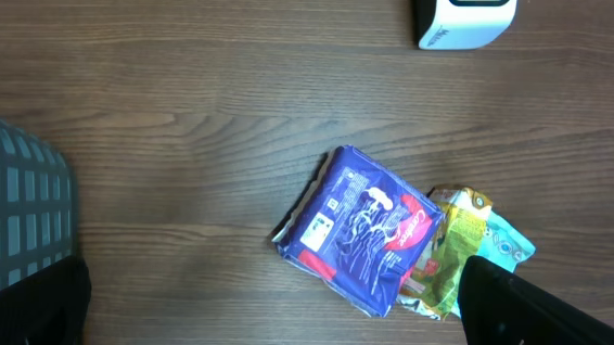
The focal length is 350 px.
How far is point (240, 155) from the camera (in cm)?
40.2
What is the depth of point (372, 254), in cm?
33.9
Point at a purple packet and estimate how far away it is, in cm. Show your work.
Position in the image: (355, 235)
Opposite edges: (326, 283), (396, 176)
Apparent span = sqrt((396 - 326)**2 + (283 - 176)**2) = 128 px
True span ~ 12.5 cm
Distance from the camera = focal length * true span / apparent span = 350 * 12.5 / 128 = 34.2 cm
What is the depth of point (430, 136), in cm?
41.8
